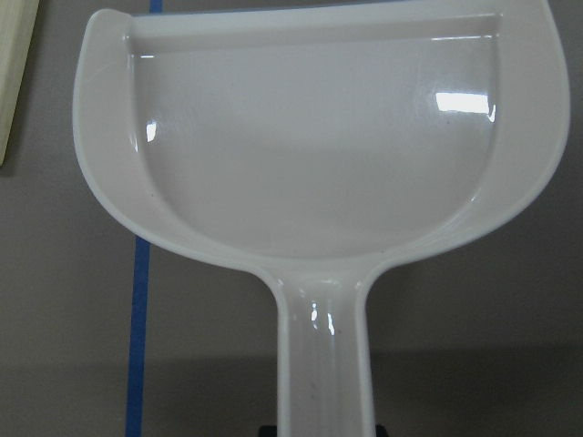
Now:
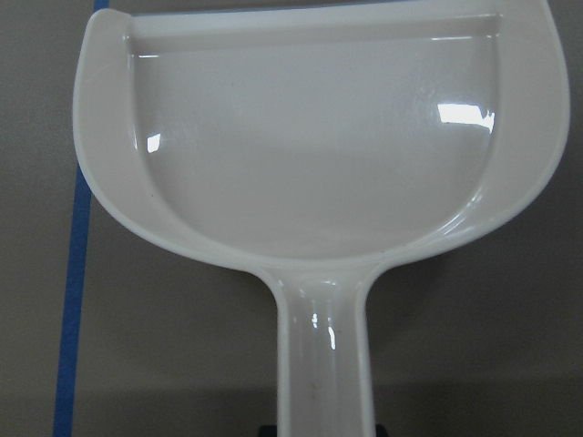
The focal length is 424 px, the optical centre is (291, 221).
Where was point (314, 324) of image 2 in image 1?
moved
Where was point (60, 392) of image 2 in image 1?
[132, 359]
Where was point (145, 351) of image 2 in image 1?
[201, 325]
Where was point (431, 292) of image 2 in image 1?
[437, 276]
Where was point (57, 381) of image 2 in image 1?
[130, 351]
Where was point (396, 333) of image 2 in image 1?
[408, 309]
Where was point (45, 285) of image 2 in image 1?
[116, 272]
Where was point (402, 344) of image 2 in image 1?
[413, 318]
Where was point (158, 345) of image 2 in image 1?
[212, 320]
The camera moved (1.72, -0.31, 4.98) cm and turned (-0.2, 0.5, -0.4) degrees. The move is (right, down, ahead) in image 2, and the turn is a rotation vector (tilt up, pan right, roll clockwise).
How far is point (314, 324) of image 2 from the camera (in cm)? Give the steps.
Same point in image 1: it moved, so can't triangulate
Depth by eye: about 14.9 cm
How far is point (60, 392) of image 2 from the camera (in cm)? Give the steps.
Same point in image 1: (132, 359)
Lens distortion: small
Without the rotation = (132, 359) rotated by (0.2, -0.5, 0.4) degrees = (127, 357)
Disparity in x = 127 - 60 = 67 px
Pixels from centre = 127 - 291 = -164 px
Depth = (focal length * move right - pixels from centre * move ahead) / disparity = (424 * 1.72 - (-164) * 4.98) / 67 = (729.28 - (-816.72)) / 67 = 1546 / 67 = 23.1 cm
